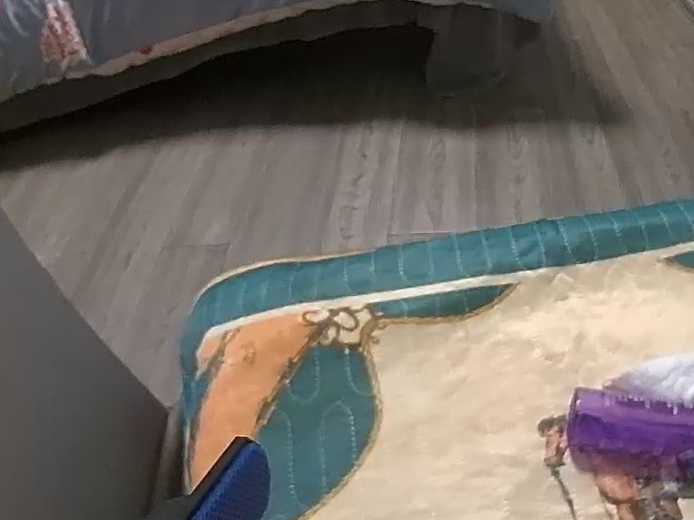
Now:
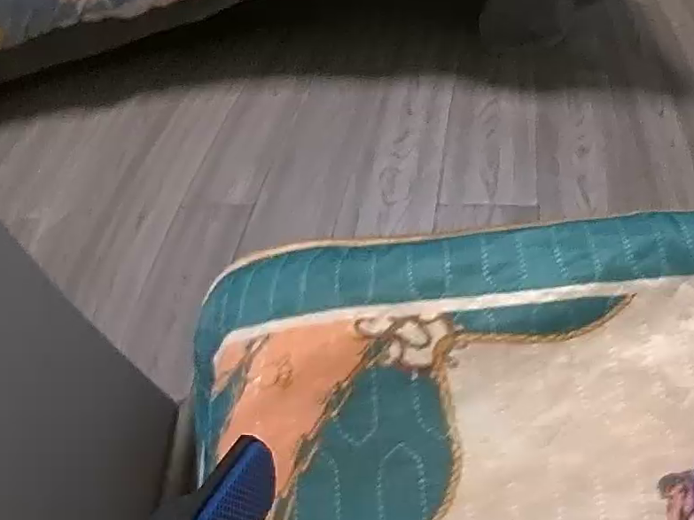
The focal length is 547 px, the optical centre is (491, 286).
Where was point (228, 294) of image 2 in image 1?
[207, 304]
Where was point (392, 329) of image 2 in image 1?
[330, 317]
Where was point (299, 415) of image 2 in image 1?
[261, 383]
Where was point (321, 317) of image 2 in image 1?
[278, 312]
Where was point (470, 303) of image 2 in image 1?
[389, 296]
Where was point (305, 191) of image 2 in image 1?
[273, 229]
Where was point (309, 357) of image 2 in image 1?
[269, 341]
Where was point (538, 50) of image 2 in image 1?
[480, 92]
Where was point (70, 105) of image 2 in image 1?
[57, 158]
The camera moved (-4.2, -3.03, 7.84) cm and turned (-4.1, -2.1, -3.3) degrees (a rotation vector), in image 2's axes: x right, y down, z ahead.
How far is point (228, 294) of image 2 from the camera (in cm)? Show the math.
Match in image 1: (207, 304)
Lens distortion: too large to triangulate
Depth ≈ 28.9 cm
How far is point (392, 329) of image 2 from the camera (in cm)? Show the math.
Match in image 1: (330, 317)
Lens distortion: small
With the camera's turn undone = (330, 317) rotated by (4.1, 2.1, 3.3) degrees = (351, 269)
Shift in y = 269 − 329 = -60 px
Pixels from centre = 269 − 286 = -17 px
Depth = (focal length × move down − pixels from centre × move ahead) / shift = (547 × (-3.03) − (-17) × 7.84) / (-60) = (-1657.41 − (-133.28)) / (-60) = -1524.13 / (-60) = 25.4 cm
